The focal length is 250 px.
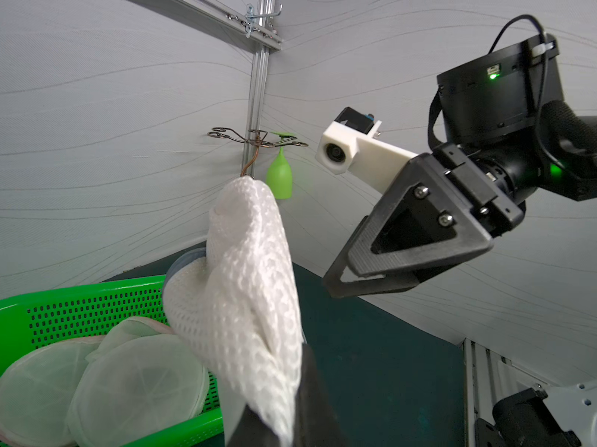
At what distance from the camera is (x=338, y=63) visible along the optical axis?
64.3cm

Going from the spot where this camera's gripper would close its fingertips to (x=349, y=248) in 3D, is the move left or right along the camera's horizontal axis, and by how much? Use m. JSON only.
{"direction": "right", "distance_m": 0.034}

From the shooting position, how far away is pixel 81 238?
1.648 feet

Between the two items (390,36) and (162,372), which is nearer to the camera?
(162,372)

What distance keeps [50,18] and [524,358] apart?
1.061 meters

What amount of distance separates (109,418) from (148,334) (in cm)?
11.7

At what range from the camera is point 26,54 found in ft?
1.145

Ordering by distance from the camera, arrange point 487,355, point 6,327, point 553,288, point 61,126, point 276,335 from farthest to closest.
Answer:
point 487,355
point 553,288
point 61,126
point 6,327
point 276,335

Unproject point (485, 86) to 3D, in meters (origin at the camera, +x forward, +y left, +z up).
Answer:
(0.163, -0.119, 0.083)

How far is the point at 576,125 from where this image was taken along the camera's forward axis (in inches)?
5.94

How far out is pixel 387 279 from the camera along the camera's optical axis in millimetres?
166

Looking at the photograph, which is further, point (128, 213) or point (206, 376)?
point (128, 213)

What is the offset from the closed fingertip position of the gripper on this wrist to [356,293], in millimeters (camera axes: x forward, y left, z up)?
(72, -42, 5)

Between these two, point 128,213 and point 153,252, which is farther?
point 153,252

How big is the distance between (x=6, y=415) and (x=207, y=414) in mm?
237

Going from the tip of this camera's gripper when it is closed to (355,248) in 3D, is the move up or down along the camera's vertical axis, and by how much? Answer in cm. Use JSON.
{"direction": "up", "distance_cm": 3.4}

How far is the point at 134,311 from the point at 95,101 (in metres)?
0.365

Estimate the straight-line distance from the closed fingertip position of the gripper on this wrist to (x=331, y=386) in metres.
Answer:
0.416

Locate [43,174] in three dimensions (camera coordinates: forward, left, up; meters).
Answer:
(0.414, 0.443, 0.080)

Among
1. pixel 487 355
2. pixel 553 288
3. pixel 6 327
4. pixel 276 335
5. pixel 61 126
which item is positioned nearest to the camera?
pixel 276 335

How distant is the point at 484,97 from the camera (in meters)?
0.165

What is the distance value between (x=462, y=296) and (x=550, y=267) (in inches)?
6.53

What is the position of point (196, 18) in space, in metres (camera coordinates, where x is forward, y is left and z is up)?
(0.545, 0.231, 0.434)

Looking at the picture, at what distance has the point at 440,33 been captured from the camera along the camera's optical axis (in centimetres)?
52.6

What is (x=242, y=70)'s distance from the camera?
27.98 inches

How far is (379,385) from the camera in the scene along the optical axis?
46.8 cm

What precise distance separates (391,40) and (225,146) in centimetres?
50.2
